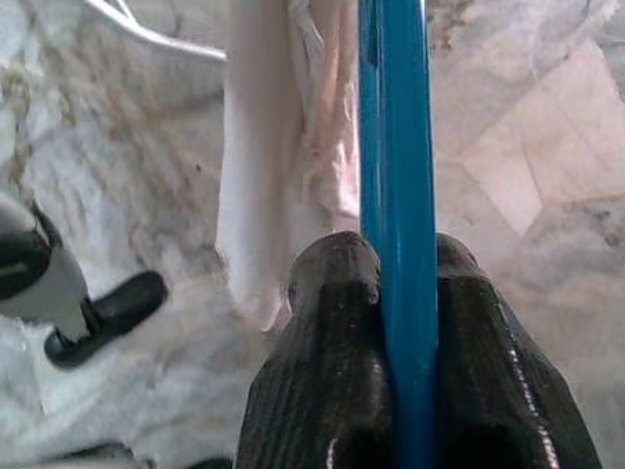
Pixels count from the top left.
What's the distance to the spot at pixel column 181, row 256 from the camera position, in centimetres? Its depth is about 85.0 centimetres.
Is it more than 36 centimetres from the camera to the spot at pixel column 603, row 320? Yes
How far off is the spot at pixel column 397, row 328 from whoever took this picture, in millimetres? Approximately 63 millimetres.
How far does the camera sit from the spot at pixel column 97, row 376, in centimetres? About 79.0 centimetres from the camera.
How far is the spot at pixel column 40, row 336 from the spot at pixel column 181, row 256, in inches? They're about 8.8 inches apart.
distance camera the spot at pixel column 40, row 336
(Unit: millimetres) Approximately 818 millimetres.
